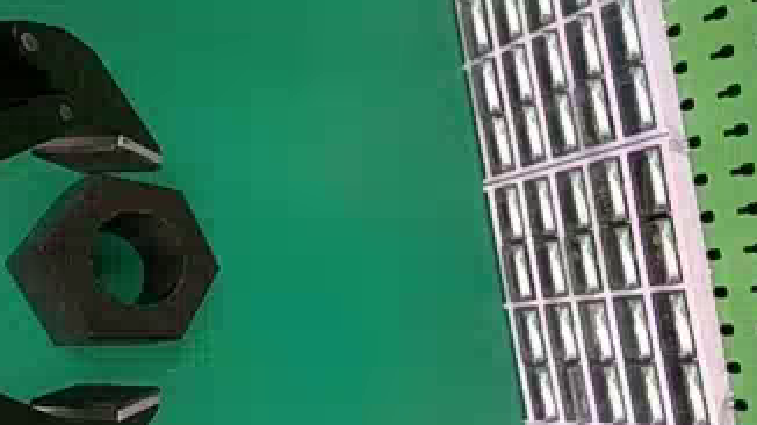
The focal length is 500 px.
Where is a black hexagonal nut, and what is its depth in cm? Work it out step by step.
Pixel: (140, 210)
Edges: (36, 315), (193, 221)
Size in the image = sqrt((193 - 36)^2 + (315 - 221)^2) = 183 px
Real size ≈ 9.1 cm
Depth = focal length * real size / size in the image = 500 * 9.1 / 183 = 24.9 cm
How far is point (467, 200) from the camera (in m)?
0.64
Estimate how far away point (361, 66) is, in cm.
51.1
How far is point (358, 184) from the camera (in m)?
0.48
